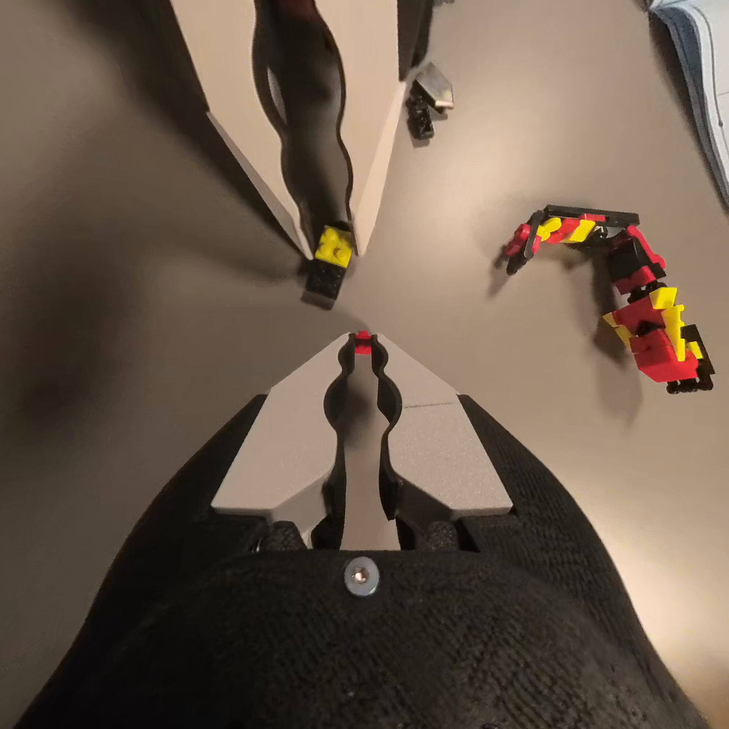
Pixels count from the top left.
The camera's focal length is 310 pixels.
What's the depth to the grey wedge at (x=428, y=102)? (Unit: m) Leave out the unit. 0.16
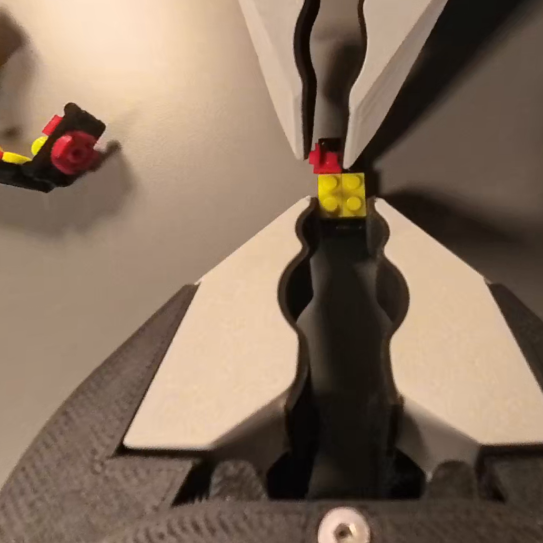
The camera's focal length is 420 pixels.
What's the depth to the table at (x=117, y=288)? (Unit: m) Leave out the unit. 0.16
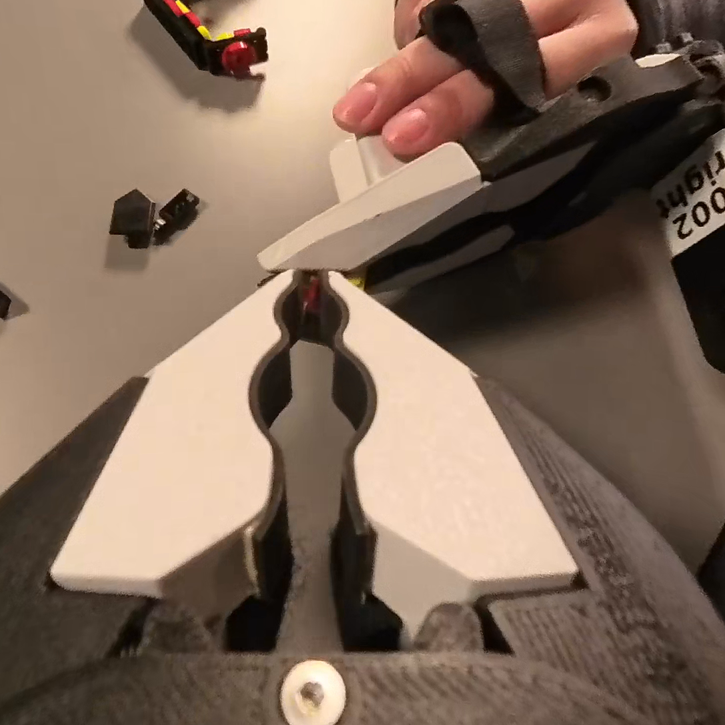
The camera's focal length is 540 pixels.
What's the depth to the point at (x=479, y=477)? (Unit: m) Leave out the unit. 0.08
